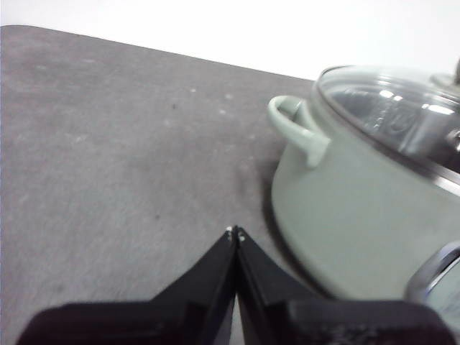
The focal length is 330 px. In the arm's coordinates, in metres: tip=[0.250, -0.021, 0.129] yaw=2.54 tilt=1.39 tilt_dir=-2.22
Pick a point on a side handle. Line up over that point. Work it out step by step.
Side handle: at (297, 130)
Spot straight below the gripper: below the picture
Gap right in the picture ≈ 0.046 m
Gap up in the picture ≈ 0.118 m
Picture right, in the arm's axes = (cos(yaw), sin(yaw)) = (cos(2.54), sin(2.54)) = (-0.824, 0.566)
Picture up, in the arm's axes = (-sin(yaw), cos(yaw)) = (-0.566, -0.824)
Move = gap right × picture right + gap up × picture up = 0.046 × (-0.824, 0.566) + 0.118 × (-0.566, -0.824) = (-0.105, -0.071) m
Goal = tip + move = (0.250, -0.021) + (-0.105, -0.071) = (0.145, -0.092) m
Length of the move = √((-0.105)² + (-0.071)²) = 0.127 m
Lined up already (within 0.02 m)? 0.127 ≥ 0.02, so no
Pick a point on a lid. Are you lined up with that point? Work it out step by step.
Lid: at (392, 107)
Spot straight below the gripper: below the picture
Gap right in the picture ≈ 0.174 m
Gap up in the picture ≈ 0.238 m
Picture right, in the arm's axes = (cos(yaw), sin(yaw)) = (cos(2.54), sin(2.54)) = (-0.824, 0.566)
Picture up, in the arm's axes = (-sin(yaw), cos(yaw)) = (-0.566, -0.824)
Move = gap right × picture right + gap up × picture up = 0.174 × (-0.824, 0.566) + 0.238 × (-0.566, -0.824) = (-0.278, -0.098) m
Goal = tip + move = (0.250, -0.021) + (-0.278, -0.098) = (-0.028, -0.119) m
Length of the move = √((-0.278)² + (-0.098)²) = 0.295 m
Lined up (within 0.02 m)? 0.295 ≥ 0.02, so no
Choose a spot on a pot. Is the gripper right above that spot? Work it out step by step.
Pot: at (359, 208)
Spot straight below the gripper: below the picture
Gap right in the picture ≈ 0.091 m
Gap up in the picture ≈ 0.076 m
Picture right, in the arm's axes = (cos(yaw), sin(yaw)) = (cos(2.54), sin(2.54)) = (-0.824, 0.566)
Picture up, in the arm's axes = (-sin(yaw), cos(yaw)) = (-0.566, -0.824)
Move = gap right × picture right + gap up × picture up = 0.091 × (-0.824, 0.566) + 0.076 × (-0.566, -0.824) = (-0.118, -0.011) m
Goal = tip + move = (0.250, -0.021) + (-0.118, -0.011) = (0.132, -0.032) m
Length of the move = √((-0.118)² + (-0.011)²) = 0.119 m
Lined up (within 0.02 m)? 0.119 ≥ 0.02, so no
